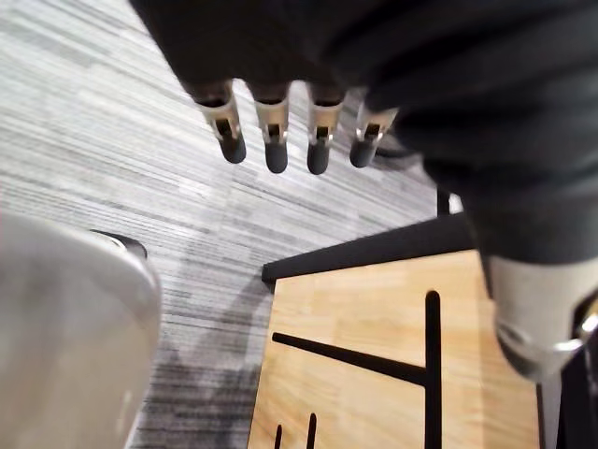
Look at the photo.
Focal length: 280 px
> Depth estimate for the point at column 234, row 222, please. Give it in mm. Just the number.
819
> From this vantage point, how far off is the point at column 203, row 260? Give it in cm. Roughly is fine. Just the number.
74
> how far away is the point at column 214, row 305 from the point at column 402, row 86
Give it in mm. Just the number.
751
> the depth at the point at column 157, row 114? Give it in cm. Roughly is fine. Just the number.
76
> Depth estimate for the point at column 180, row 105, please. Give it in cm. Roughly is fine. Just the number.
80
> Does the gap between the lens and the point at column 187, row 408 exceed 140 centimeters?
Nope.
